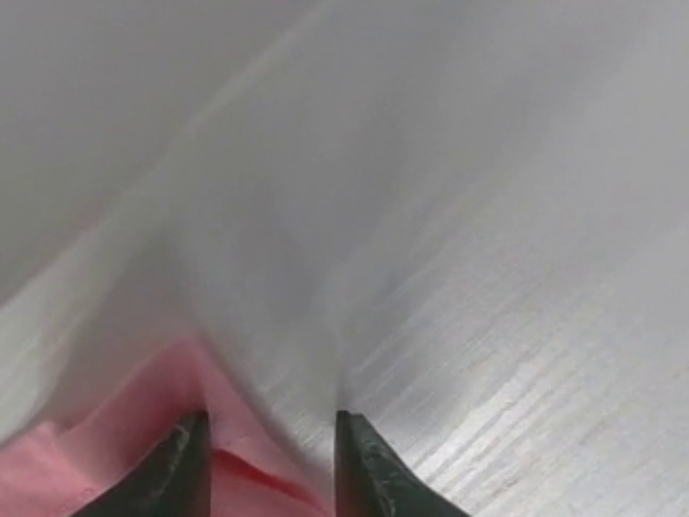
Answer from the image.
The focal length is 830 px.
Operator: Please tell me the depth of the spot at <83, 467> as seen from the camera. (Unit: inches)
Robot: 6.0 inches
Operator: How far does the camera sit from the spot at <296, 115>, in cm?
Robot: 13.7 centimetres
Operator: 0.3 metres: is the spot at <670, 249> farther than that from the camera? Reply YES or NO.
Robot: NO
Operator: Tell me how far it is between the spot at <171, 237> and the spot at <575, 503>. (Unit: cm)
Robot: 8.9 centimetres
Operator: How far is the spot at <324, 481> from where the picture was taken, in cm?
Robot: 15.4 centimetres
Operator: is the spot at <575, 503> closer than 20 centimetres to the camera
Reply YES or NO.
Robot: YES
